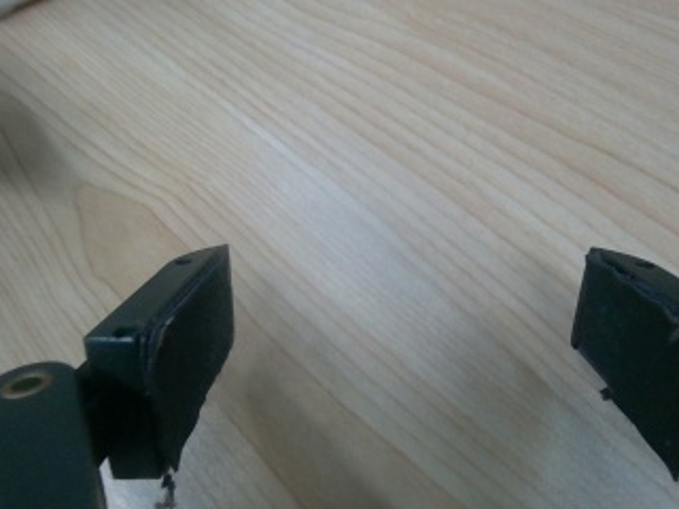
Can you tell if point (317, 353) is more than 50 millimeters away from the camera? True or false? true
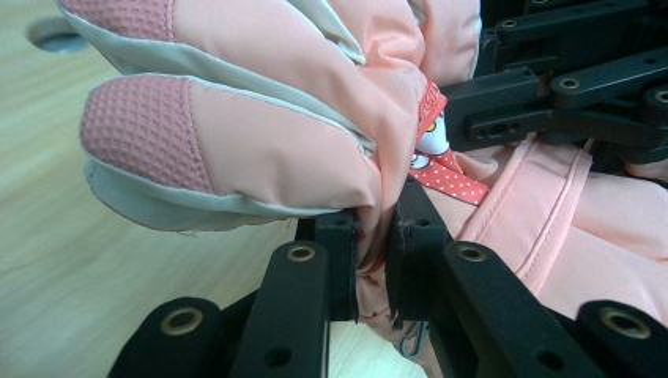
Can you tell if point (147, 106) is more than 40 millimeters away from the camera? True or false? true
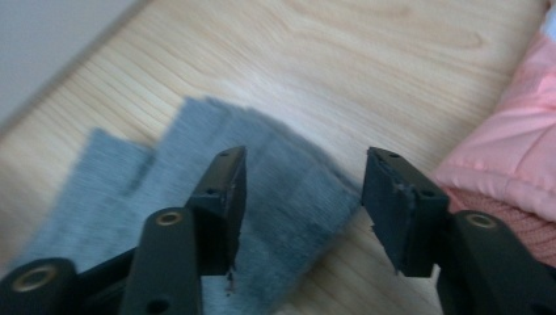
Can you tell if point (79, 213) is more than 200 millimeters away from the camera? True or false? false
